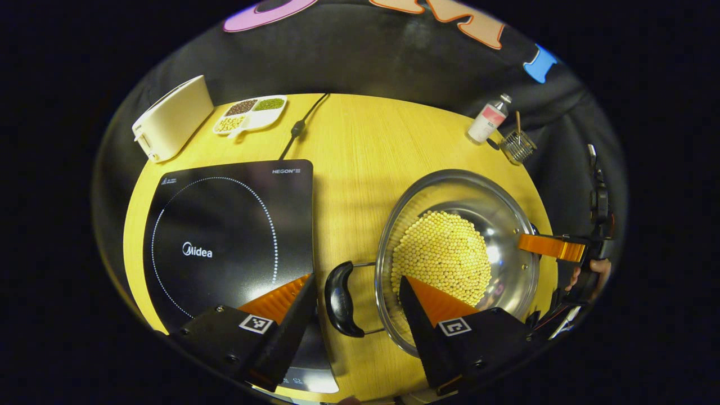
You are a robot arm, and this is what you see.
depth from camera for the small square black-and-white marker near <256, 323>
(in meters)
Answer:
0.059 meters
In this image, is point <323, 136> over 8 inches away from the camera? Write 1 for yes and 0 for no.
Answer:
1
